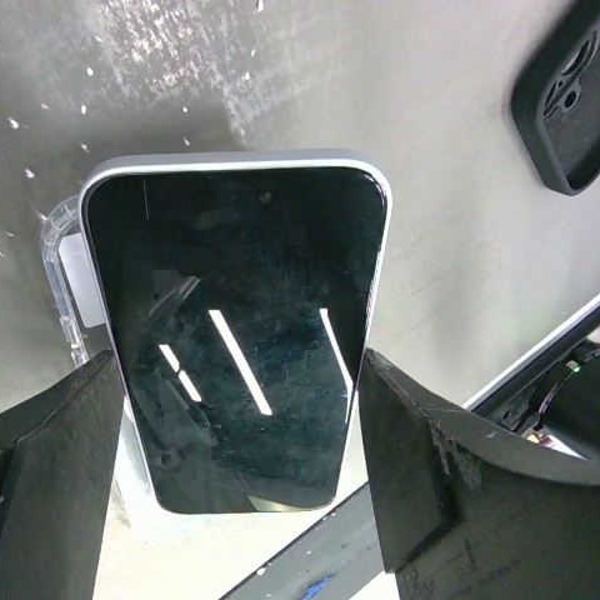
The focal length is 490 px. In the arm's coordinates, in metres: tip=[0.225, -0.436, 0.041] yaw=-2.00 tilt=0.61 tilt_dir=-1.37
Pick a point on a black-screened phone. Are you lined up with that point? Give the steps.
Black-screened phone: at (238, 338)
Where the gripper would land if lowered straight down: (240, 363)
Offset right in the image ≈ -0.005 m
Offset up in the image ≈ 0.016 m
Image right, in the arm's axes = (cos(yaw), sin(yaw)) = (cos(-2.00), sin(-2.00)) = (-0.416, -0.909)
Image up, in the arm's axes = (-sin(yaw), cos(yaw)) = (0.909, -0.416)
Move = offset right × image right + offset up × image up = -0.005 × (-0.416, -0.909) + 0.016 × (0.909, -0.416) = (0.017, -0.002) m
New position = tip + move = (0.225, -0.436) + (0.017, -0.002) = (0.242, -0.438) m
Distance to move = √(0.017² + (-0.002)²) = 0.017 m
Lined up (within 0.02 m)? 0.017 < 0.02, so yes
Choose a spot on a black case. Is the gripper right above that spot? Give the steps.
Black case: at (578, 94)
Where the gripper would land if lowered straight down: (240, 363)
Offset right in the image ≈ 0.165 m
Offset up in the image ≈ 0.065 m
Image right, in the arm's axes = (cos(yaw), sin(yaw)) = (cos(-2.00), sin(-2.00)) = (-0.416, -0.909)
Image up, in the arm's axes = (-sin(yaw), cos(yaw)) = (0.909, -0.416)
Move = offset right × image right + offset up × image up = 0.165 × (-0.416, -0.909) + 0.065 × (0.909, -0.416) = (-0.010, -0.177) m
New position = tip + move = (0.225, -0.436) + (-0.010, -0.177) = (0.215, -0.613) m
Distance to move = √((-0.010)² + (-0.177)²) = 0.177 m
Lined up (within 0.02 m)? 0.177 ≥ 0.02, so no
